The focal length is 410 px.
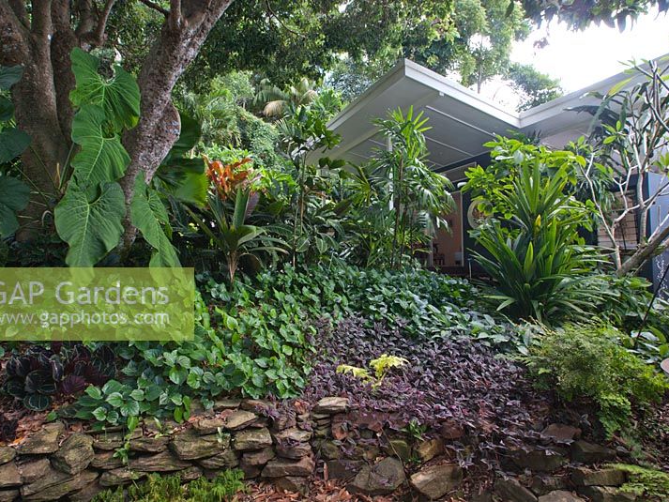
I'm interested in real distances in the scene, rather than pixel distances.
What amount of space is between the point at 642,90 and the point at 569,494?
10.9ft

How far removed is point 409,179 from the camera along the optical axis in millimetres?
3723

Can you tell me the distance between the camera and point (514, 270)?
2974mm

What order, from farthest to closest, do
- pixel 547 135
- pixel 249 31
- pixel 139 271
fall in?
pixel 547 135
pixel 249 31
pixel 139 271

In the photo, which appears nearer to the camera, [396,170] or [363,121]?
[396,170]

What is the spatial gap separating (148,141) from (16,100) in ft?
2.97

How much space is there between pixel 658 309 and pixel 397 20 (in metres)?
4.25

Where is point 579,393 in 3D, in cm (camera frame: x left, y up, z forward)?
(-115, -67, 190)

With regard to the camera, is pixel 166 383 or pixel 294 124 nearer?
pixel 166 383

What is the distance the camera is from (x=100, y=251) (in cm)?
169

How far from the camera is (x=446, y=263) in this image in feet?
30.9

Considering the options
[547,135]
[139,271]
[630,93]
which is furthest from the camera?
[547,135]

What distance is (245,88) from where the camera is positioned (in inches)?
612

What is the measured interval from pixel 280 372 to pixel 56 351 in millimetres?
1074

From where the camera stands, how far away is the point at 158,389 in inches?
74.3

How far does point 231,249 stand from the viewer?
2722 mm

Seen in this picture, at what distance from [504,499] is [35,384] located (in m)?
2.08

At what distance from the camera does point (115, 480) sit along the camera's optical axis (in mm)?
1742

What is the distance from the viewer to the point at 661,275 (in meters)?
4.46

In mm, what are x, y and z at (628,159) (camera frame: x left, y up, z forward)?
(-3010, 941, 4151)

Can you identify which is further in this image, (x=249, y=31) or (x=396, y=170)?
(x=249, y=31)

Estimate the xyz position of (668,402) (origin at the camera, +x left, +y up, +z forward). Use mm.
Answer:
(-1716, -776, 2076)

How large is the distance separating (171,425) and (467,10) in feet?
44.0
